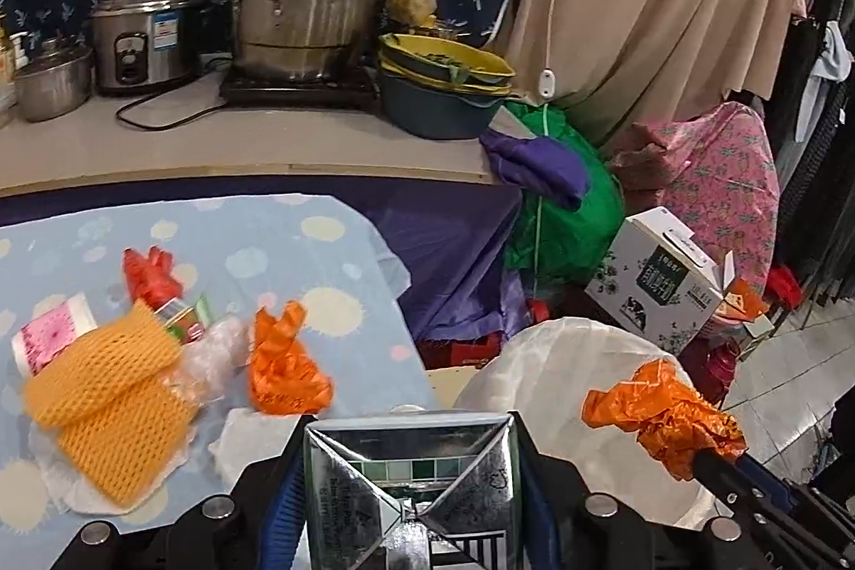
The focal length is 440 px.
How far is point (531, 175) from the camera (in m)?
0.636
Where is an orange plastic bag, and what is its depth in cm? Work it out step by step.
Pixel: (285, 380)
Edge pixels: (290, 301), (290, 413)
Size in pixels = 413 − 301 = 112 px
Real size ≈ 8.0 cm
Depth = focal length × real size ÷ size in pixels = 440 × 8.0 ÷ 112 = 31.4 cm
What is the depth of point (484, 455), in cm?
9.5
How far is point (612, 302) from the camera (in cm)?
90.8
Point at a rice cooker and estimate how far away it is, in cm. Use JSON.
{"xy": [147, 13], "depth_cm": 56.2}
